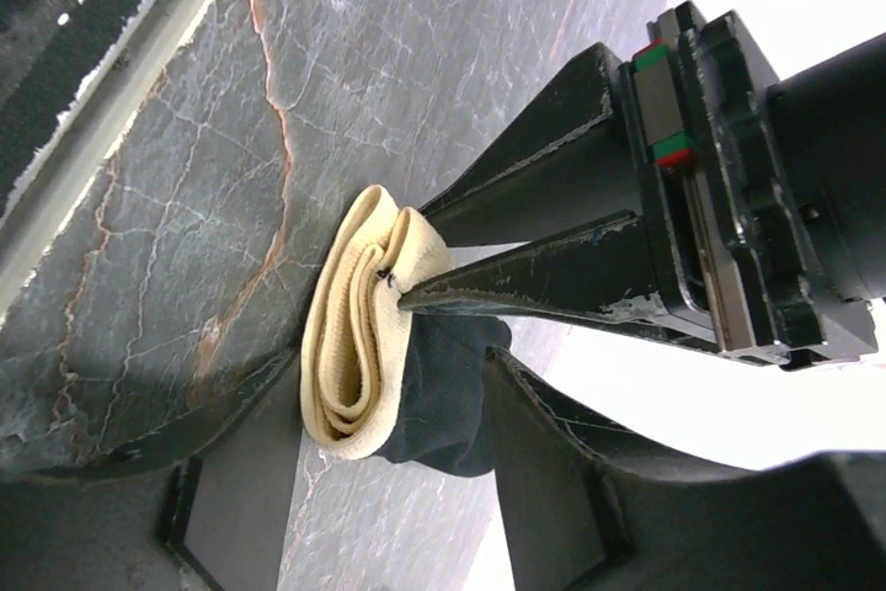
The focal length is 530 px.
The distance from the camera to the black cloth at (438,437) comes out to 21 cm.
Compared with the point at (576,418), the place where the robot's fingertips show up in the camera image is higher.
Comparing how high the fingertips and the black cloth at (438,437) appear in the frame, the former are higher.
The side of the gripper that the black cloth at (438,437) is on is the right.
